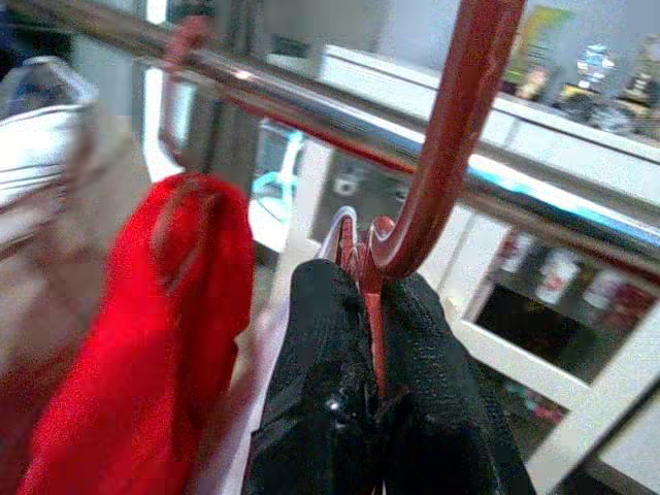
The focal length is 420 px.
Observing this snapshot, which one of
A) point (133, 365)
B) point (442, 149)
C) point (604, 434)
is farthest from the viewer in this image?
point (604, 434)

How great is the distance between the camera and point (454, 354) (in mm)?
64

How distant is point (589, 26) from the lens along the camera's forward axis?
2.773 ft

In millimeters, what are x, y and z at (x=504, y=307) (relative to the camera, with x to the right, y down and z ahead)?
(378, 139, 880)

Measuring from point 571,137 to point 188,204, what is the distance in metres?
0.67

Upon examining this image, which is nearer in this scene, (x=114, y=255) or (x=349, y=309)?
(x=349, y=309)

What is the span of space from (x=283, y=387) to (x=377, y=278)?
0.03 metres

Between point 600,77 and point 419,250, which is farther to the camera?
point 600,77

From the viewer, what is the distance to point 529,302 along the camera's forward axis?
0.85m

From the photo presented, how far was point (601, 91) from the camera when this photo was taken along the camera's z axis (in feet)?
2.79

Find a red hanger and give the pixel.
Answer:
(449, 135)

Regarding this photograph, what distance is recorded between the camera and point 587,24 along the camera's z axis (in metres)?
0.85

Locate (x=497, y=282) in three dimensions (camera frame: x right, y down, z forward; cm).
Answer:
(35.6, 8.2, 86.6)

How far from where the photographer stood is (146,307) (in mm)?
179

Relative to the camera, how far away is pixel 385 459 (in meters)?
0.06

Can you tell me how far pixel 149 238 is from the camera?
0.20m

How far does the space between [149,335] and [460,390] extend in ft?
0.49

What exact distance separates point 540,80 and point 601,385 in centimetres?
63.5
